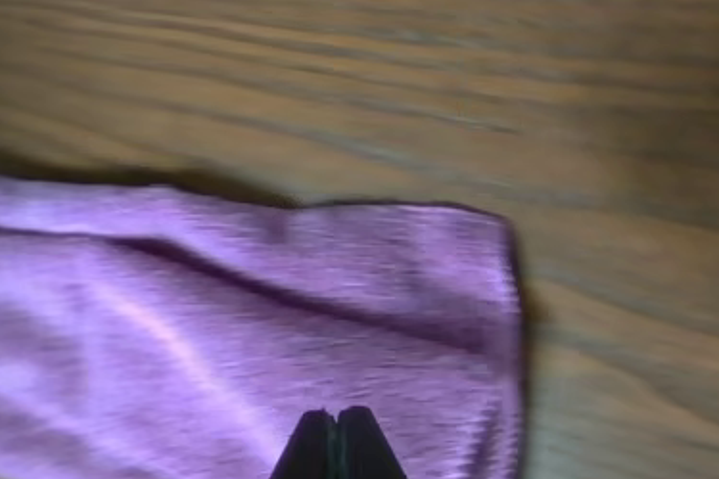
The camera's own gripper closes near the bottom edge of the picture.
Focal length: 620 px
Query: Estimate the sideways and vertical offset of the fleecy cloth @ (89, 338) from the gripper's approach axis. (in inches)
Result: left by 3.3 inches, down by 2.1 inches
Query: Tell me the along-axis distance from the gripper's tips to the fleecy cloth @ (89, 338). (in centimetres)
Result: 10.9 centimetres
